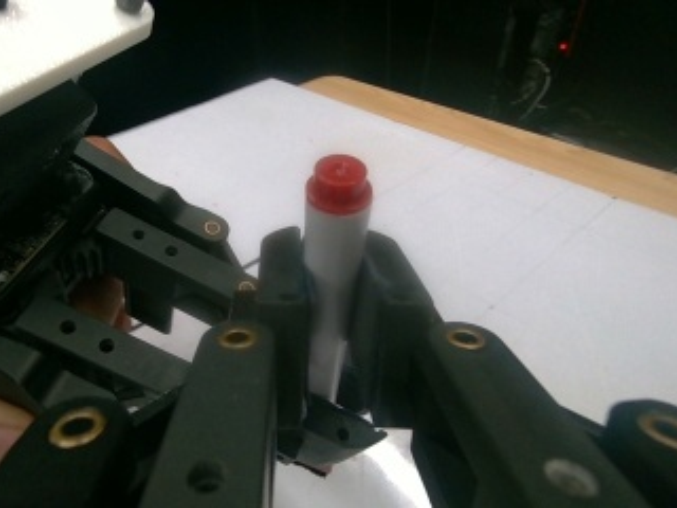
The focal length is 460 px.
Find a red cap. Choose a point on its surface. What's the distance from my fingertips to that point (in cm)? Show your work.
Where the fingertips would meet: at (323, 280), depth ~ 11.2 cm
Red cap: at (339, 187), depth ~ 9.2 cm
Ahead = object depth - fingertip depth = 9.2 - 11.2 = -2.0 cm
Right of the fingertips ~ 0.2 cm
Down from the fingertips ~ -2.0 cm
Distance = sqrt(ahead**2 + right**2 + down**2) = sqrt((-2.0)**2 + 0.2**2 + (-2.0)**2) = 2.8 cm
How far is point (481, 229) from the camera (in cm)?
30.4
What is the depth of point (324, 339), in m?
0.12
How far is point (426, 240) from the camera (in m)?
0.30
